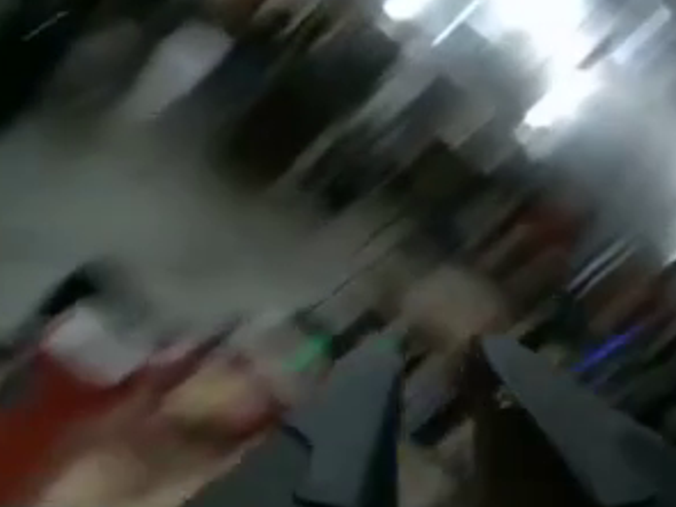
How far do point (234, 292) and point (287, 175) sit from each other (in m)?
1.712

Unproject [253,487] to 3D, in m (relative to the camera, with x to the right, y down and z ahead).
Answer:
(-0.007, 0.020, 0.063)

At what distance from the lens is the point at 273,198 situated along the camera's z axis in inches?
206.33

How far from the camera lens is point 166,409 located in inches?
25.83

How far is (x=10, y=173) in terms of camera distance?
3.087 metres

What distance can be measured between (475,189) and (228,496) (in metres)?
4.572

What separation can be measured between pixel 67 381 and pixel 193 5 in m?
4.566

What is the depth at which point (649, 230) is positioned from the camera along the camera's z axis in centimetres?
403.1

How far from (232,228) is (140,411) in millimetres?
3872

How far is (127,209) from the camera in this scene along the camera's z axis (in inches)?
141.47

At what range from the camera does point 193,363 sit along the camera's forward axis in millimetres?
736

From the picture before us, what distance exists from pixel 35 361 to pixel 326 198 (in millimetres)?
4734

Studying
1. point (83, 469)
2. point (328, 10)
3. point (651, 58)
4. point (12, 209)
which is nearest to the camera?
point (83, 469)

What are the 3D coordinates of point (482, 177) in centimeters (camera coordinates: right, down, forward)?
(89.0, -46.5, 451.8)

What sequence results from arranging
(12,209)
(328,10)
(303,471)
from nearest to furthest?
(303,471) → (12,209) → (328,10)

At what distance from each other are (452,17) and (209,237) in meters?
1.952

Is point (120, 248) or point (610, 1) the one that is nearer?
point (120, 248)

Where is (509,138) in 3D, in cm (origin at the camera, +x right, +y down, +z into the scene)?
(103.6, -68.9, 440.8)

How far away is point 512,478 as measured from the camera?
82mm

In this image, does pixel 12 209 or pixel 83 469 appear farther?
pixel 12 209

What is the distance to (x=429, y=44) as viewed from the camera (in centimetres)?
449.6

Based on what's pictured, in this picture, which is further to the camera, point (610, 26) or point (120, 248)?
point (610, 26)

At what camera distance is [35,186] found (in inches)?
123.17
